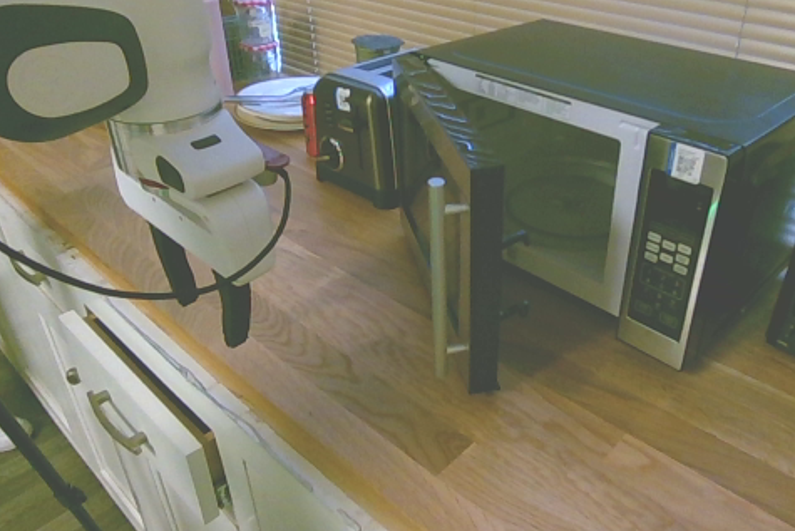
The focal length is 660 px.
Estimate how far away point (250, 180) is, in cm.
49.8
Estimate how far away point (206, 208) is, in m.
0.477
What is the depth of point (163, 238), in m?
0.601
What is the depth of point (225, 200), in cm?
48.6
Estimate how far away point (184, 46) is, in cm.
46.4
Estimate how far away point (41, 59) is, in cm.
38.8
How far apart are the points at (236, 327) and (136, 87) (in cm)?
23.5
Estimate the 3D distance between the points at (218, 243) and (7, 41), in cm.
18.9
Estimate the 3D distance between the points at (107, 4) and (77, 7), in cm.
2.1
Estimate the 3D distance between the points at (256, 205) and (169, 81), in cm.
10.6
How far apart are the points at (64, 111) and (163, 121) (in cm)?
7.8
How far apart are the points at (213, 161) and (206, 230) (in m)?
0.061
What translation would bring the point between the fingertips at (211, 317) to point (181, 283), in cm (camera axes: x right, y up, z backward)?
-3.2, 3.1, -0.8
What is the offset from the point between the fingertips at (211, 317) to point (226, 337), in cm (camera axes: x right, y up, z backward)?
2.7, -1.3, 3.7
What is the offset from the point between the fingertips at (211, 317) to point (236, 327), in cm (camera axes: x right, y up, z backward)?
3.7, -0.4, 3.9
